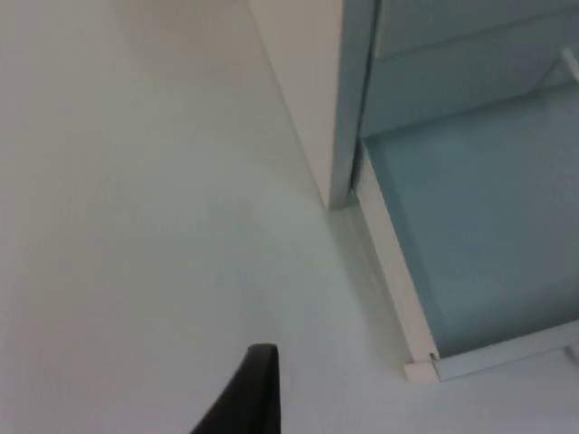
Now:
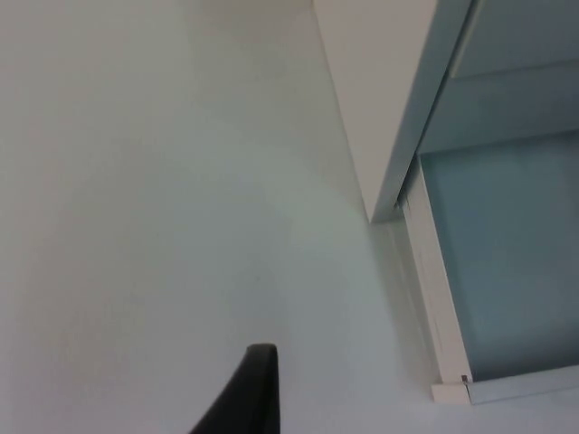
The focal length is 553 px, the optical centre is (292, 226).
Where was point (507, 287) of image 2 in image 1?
[467, 261]
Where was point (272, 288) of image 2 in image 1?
[234, 287]
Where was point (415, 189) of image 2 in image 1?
[365, 172]
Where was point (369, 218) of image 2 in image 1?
[326, 205]
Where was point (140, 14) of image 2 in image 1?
[76, 21]
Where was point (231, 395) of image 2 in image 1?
on the gripper
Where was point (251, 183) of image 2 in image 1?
[204, 182]
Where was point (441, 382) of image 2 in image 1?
[412, 361]
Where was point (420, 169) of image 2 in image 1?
[365, 152]
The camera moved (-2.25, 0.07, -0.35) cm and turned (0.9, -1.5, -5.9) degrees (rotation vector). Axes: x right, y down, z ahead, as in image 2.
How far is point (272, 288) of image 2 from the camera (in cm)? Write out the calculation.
Match in image 1: (234, 287)
Lens distortion: small
With the camera's turn undone = (234, 287) rotated by (-0.9, 1.5, 5.9) degrees = (242, 290)
Disparity in x = 242 - 272 = -30 px
Pixels from centre = 242 - 292 = -50 px
Depth = (focal length × move right - pixels from centre × move ahead) / disparity = (553 × (-2.25) - (-50) × (-0.35)) / (-30) = (-1244.25 - 17.5) / (-30) = -1261.75 / (-30) = 42.1 cm
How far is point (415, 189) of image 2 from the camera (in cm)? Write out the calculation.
Match in image 1: (365, 172)
Lens distortion: small
With the camera's turn undone = (365, 172) rotated by (-0.9, 1.5, 5.9) degrees = (384, 189)
Disparity in x = 384 - 415 = -31 px
Pixels from centre = 384 - 292 = 92 px
Depth = (focal length × move right - pixels from centre × move ahead) / disparity = (553 × (-2.25) - 92 × (-0.35)) / (-31) = (-1244.25 - (-32.2)) / (-31) = -1212.05 / (-31) = 39.1 cm
